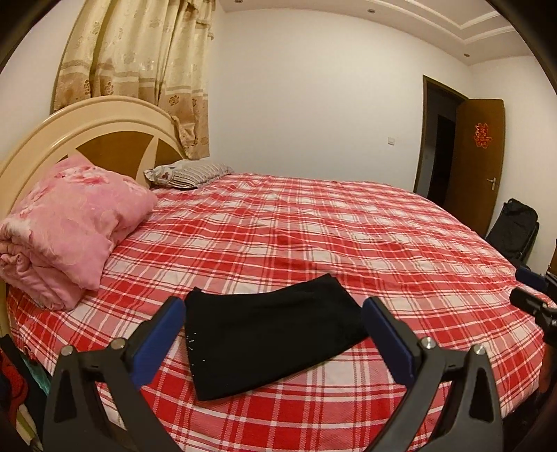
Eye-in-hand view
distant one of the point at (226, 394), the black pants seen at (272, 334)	the black pants seen at (272, 334)
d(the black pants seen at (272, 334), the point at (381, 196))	49 inches
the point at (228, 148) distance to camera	87 inches
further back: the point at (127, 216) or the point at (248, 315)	the point at (127, 216)
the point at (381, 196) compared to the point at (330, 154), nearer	the point at (381, 196)
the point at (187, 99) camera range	50 inches
